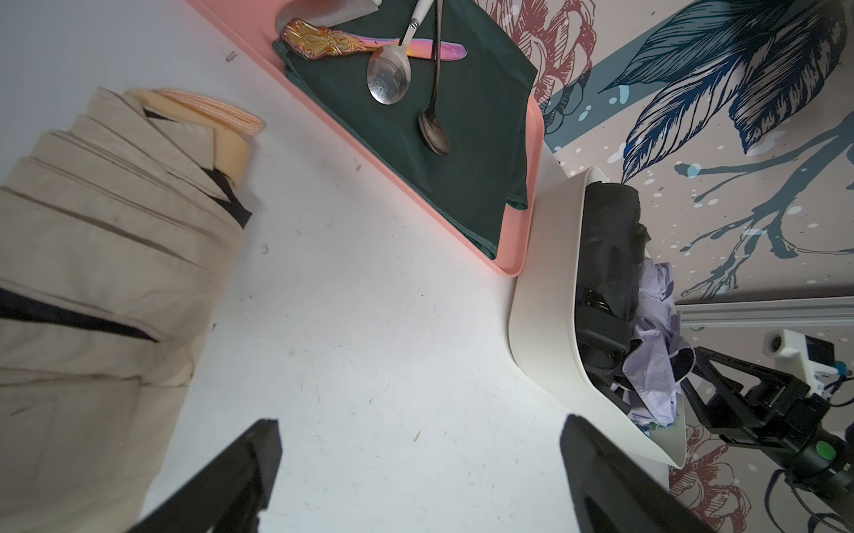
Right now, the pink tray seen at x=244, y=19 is 0.246 meters from the gripper tips.
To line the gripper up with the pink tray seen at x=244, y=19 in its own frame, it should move 0.114 meters left and 0.131 meters up.
